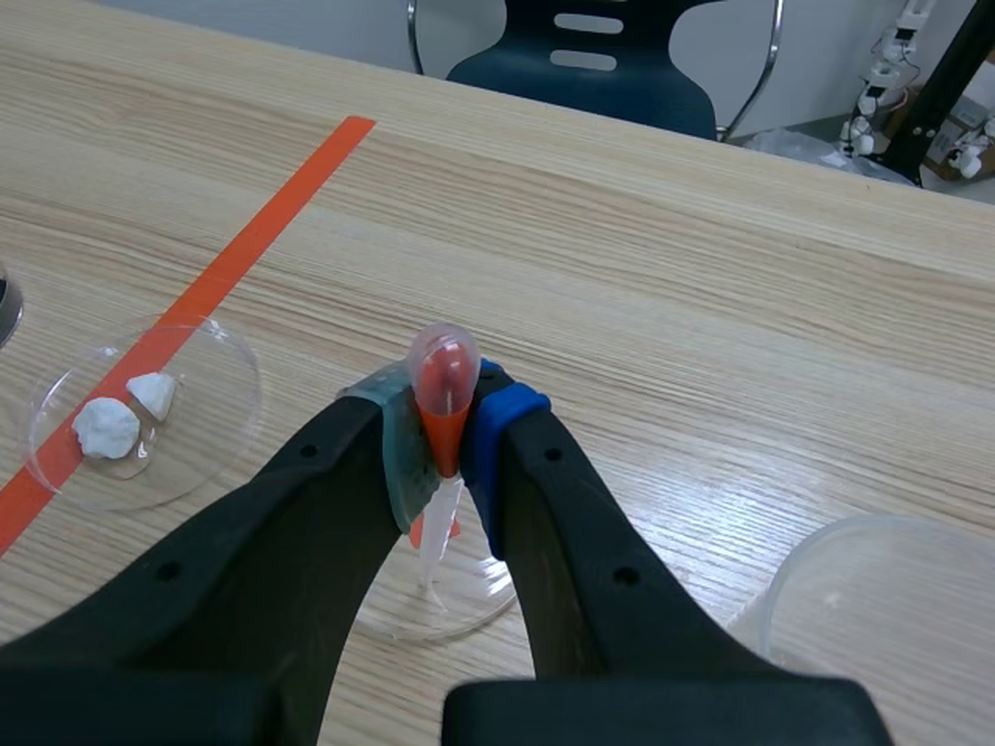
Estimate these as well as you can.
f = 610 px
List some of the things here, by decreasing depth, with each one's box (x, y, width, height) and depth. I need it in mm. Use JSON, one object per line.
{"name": "dark blue chair", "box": [448, 0, 336, 140], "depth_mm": 967}
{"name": "clear petri dish", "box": [0, 263, 23, 84], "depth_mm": 284}
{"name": "clear petri dish", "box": [23, 319, 238, 191], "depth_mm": 255}
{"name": "white chunk", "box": [126, 373, 50, 48], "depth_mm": 246}
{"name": "white chunk", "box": [72, 398, 68, 60], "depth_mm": 233}
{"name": "orange tape strip", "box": [0, 117, 375, 438], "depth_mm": 230}
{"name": "clear petri dish", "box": [356, 490, 160, 150], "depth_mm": 216}
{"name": "clear plastic cup", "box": [731, 516, 264, 230], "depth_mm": 142}

